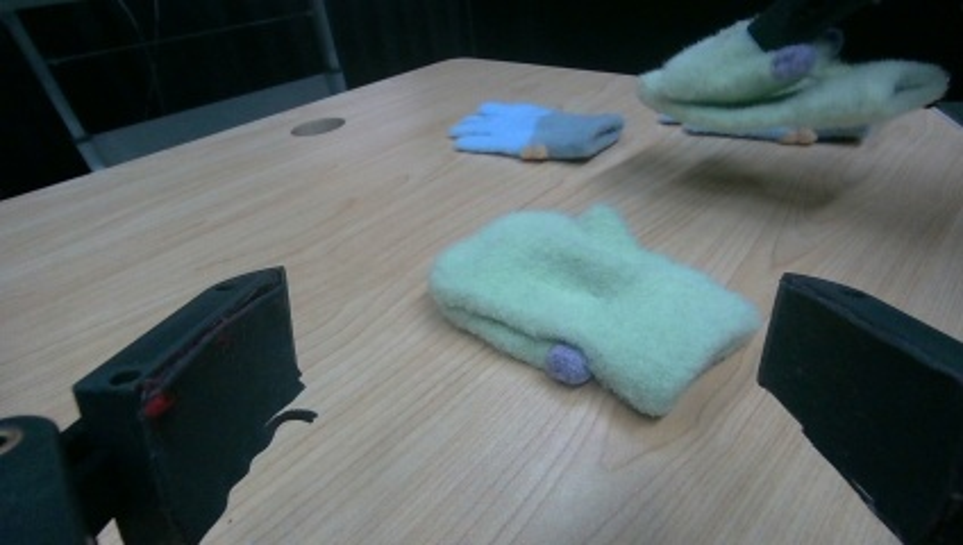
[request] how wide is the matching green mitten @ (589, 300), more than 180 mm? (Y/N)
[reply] N
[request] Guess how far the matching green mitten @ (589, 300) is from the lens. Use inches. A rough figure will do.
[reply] 7 in
